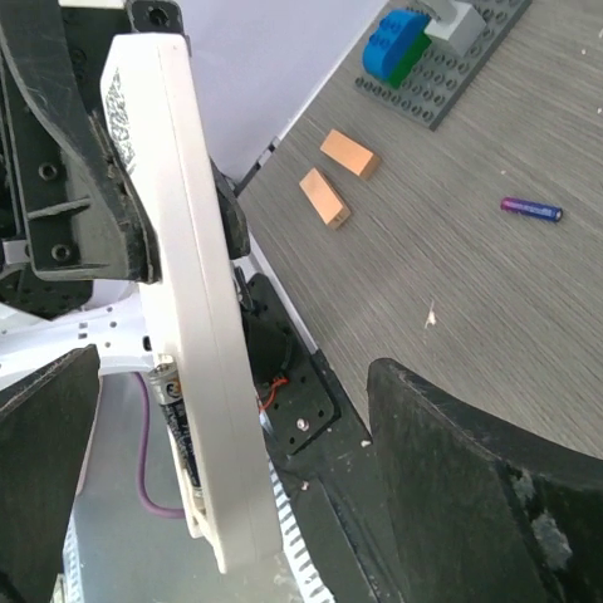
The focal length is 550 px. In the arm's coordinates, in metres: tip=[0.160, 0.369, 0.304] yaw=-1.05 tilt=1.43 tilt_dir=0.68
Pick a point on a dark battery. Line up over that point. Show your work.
Dark battery: at (162, 377)
Going straight down, the gripper lands at: (230, 364)
Error right in the image ~ -0.015 m
Error up in the image ~ -0.002 m
Image right, in the arm's axes = (cos(yaw), sin(yaw)) = (cos(-1.05), sin(-1.05)) = (0.498, -0.867)
Image up, in the arm's axes = (-sin(yaw), cos(yaw)) = (0.867, 0.498)
Move = error right * image right + error up * image up = -0.015 * (0.498, -0.867) + (-0.002) * (0.867, 0.498) = (-0.009, 0.012) m
Target = tip + move = (0.160, 0.369) + (-0.009, 0.012) = (0.151, 0.381) m
Length of the move = sqrt((-0.009)**2 + 0.012**2) = 0.015 m
Lined up to begin with (within 0.02 m)? 0.015 < 0.02, so yes
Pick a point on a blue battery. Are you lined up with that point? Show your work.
Blue battery: at (518, 206)
Going straight down, the gripper lands at: (230, 364)
Error right in the image ~ 0.007 m
Error up in the image ~ 0.195 m
Image right, in the arm's axes = (cos(yaw), sin(yaw)) = (cos(-1.05), sin(-1.05)) = (0.498, -0.867)
Image up, in the arm's axes = (-sin(yaw), cos(yaw)) = (0.867, 0.498)
Move = error right * image right + error up * image up = 0.007 * (0.498, -0.867) + 0.195 * (0.867, 0.498) = (0.173, 0.091) m
Target = tip + move = (0.160, 0.369) + (0.173, 0.091) = (0.333, 0.460) m
Length of the move = sqrt(0.173**2 + 0.091**2) = 0.195 m
Lined up (within 0.02 m)? 0.195 >= 0.02, so no
